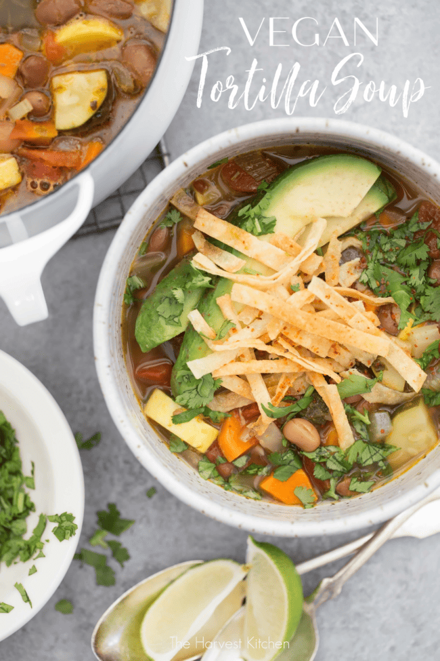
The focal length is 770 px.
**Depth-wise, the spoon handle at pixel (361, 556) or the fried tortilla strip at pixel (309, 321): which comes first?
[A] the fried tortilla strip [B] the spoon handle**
A

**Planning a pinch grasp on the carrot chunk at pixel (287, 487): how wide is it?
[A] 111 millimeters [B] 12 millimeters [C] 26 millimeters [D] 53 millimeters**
B

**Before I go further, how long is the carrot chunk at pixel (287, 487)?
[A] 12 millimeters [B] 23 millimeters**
B

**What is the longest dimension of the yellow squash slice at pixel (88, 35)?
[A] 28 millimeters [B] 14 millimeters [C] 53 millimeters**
A

